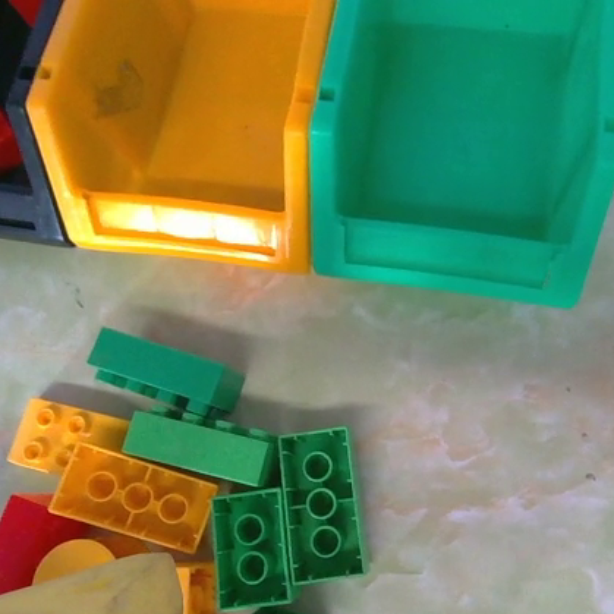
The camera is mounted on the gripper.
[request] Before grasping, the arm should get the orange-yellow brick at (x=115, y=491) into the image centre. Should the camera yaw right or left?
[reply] left
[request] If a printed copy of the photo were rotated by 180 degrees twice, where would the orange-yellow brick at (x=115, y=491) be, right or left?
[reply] left
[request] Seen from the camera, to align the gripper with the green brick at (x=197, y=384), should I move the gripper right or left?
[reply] left
